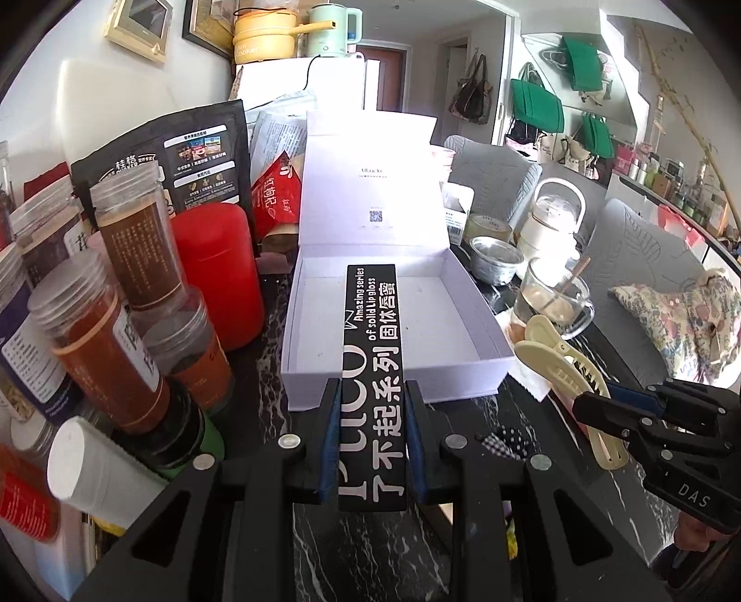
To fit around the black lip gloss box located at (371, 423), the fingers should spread 1.0 in.
